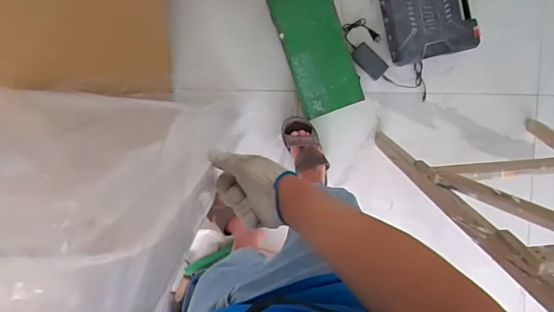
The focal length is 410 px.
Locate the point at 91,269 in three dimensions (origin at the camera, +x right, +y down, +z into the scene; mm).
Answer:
(-110, 67, 250)

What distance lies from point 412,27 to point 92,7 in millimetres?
958

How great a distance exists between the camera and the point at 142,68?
124.7 centimetres

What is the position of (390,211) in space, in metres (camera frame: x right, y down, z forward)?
(0.386, 0.186, 1.360)

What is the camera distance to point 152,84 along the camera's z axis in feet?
4.086

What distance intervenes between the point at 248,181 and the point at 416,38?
95.6 centimetres

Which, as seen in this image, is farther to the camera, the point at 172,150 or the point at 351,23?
the point at 351,23

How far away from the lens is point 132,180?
38.9 cm

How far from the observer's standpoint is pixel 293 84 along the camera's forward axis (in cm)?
125.7

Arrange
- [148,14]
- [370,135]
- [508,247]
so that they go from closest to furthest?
[508,247] < [148,14] < [370,135]

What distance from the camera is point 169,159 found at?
465 mm

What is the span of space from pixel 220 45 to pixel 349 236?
0.969m

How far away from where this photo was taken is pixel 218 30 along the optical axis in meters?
1.232

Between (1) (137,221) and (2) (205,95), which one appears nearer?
(1) (137,221)

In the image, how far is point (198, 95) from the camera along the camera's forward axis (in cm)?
127.4

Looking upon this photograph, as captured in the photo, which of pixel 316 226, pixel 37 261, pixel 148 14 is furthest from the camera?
pixel 148 14

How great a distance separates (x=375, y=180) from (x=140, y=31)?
34.83 inches

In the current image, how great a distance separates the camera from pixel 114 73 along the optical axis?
1.261 metres

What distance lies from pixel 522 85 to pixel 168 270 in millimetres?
1514

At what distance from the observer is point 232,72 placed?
1.272 meters

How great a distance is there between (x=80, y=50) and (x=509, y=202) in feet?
4.025

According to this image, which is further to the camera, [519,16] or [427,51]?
[519,16]

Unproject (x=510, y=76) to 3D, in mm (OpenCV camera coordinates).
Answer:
(871, -296, 1453)
